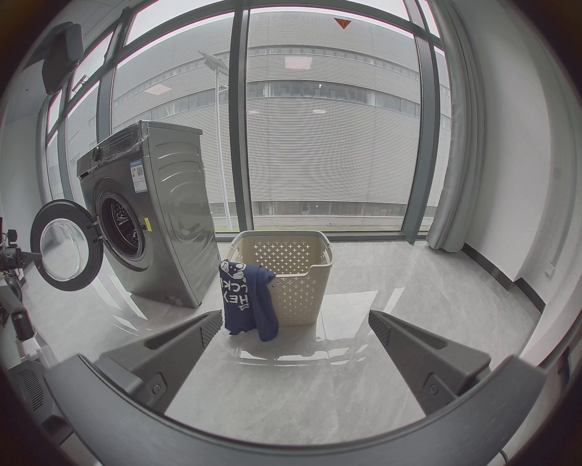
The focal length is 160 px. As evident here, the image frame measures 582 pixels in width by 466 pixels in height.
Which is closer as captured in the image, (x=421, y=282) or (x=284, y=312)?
(x=284, y=312)

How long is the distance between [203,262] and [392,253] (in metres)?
1.34

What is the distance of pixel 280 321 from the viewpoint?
612 mm

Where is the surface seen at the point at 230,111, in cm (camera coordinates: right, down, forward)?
(-38.3, -76.2, 80.3)

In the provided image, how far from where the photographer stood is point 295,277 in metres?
0.49

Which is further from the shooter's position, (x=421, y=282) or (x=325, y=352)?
(x=421, y=282)

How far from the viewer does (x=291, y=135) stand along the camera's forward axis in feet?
3.36

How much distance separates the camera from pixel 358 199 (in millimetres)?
1244

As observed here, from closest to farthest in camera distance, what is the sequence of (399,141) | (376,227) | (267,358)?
(267,358) < (399,141) < (376,227)

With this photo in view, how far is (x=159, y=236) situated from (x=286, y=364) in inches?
26.25

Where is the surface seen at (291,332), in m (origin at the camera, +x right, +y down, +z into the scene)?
(0.002, 0.429, 0.607)

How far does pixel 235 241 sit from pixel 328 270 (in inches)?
14.78

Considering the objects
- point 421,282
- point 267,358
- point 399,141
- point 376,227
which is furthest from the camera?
point 376,227

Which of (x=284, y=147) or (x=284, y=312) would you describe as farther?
(x=284, y=147)

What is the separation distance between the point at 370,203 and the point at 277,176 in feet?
2.67

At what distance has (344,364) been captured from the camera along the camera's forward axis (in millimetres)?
467

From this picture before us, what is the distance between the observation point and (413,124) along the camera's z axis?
0.94m

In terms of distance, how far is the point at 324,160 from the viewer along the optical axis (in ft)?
3.63

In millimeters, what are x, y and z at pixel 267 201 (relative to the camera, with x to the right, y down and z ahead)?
(-187, -252, 1241)

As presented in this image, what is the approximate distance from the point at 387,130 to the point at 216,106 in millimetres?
1295

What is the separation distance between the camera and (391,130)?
0.98 m

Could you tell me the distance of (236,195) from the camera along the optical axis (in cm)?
105.4

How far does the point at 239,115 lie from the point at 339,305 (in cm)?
125.8
